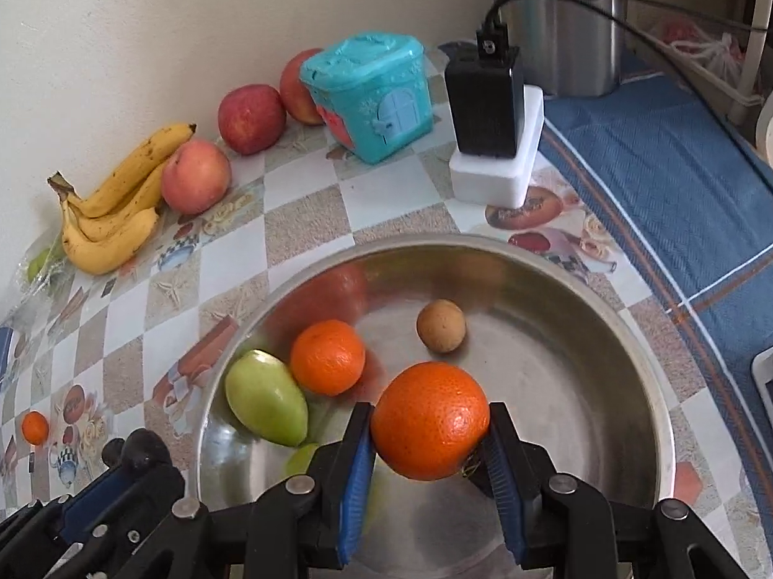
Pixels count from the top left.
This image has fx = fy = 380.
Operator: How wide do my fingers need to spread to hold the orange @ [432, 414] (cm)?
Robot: Roughly 3.0 centimeters.
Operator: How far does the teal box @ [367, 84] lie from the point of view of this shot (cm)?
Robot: Roughly 22.2 centimeters.
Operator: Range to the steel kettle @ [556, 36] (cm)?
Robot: Roughly 25.5 centimeters.
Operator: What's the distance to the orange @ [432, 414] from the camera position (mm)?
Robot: Roughly 100 millimeters.
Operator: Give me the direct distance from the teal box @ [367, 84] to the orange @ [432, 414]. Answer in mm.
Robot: Roughly 225 millimeters.
